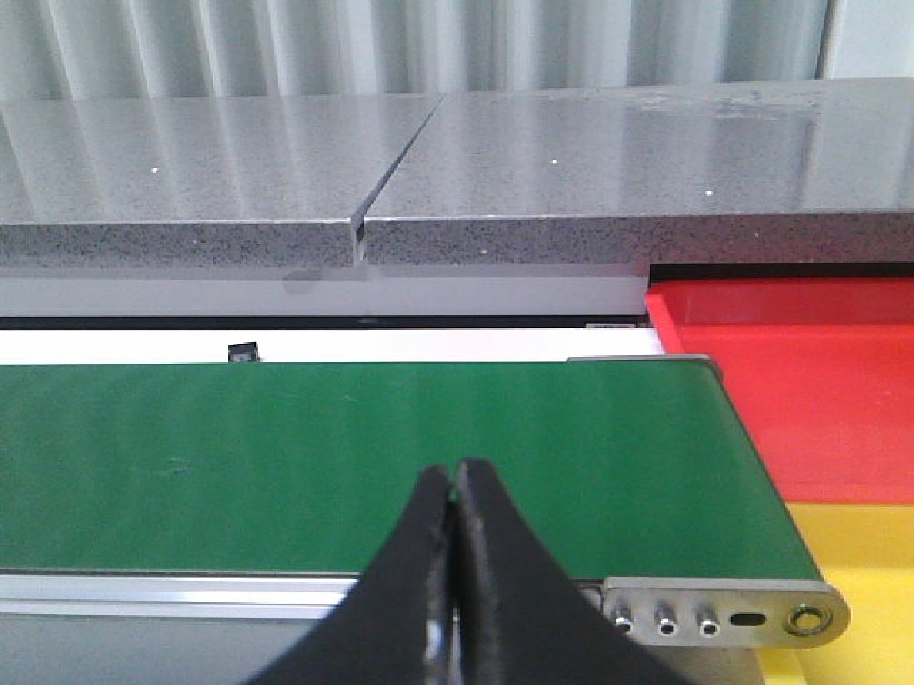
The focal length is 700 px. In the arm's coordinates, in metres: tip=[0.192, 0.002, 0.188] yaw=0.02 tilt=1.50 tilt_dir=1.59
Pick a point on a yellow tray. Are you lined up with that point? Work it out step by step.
Yellow tray: pixel (861, 543)
Where the gripper would land, going straight down: below the image
Offset right in the image: about 0.168 m
Offset up in the image: about 0.161 m
Image right, in the arm's axes = (cos(yaw), sin(yaw)) = (cos(0.02), sin(0.02)) = (1.000, 0.020)
Image up, in the arm's axes = (-sin(yaw), cos(yaw)) = (-0.020, 1.000)
Move = offset right * image right + offset up * image up = 0.168 * (1.000, 0.020) + 0.161 * (-0.020, 1.000) = (0.165, 0.164) m
Target = tip + move = (0.192, 0.002) + (0.165, 0.164) = (0.357, 0.166) m
Length of the move = sqrt(0.165^2 + 0.164^2) = 0.233 m
Lined up (within 0.02 m)? 0.233 >= 0.02, so no
